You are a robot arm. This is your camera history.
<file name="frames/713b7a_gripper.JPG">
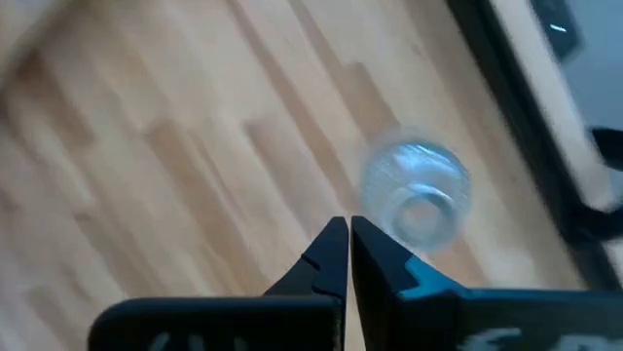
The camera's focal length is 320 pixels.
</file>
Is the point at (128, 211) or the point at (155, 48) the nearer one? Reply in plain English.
The nearer one is the point at (155, 48).
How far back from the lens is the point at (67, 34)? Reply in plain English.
That's 284 millimetres.
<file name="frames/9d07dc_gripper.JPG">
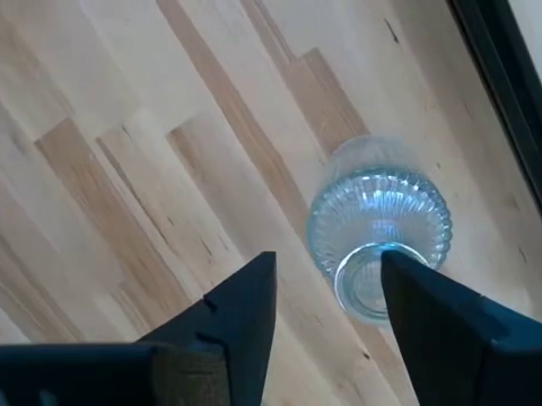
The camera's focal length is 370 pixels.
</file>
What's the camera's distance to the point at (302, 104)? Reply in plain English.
The point at (302, 104) sits about 219 millimetres away.
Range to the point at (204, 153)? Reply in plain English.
Somewhere near 243 millimetres.
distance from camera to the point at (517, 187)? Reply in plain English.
Maybe 206 millimetres.
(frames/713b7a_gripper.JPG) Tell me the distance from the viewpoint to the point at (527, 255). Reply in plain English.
Estimated at 257 millimetres.
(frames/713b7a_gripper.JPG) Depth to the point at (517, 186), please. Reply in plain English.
245 millimetres.
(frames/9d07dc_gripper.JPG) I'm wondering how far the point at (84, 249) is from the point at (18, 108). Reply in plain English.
~108 millimetres
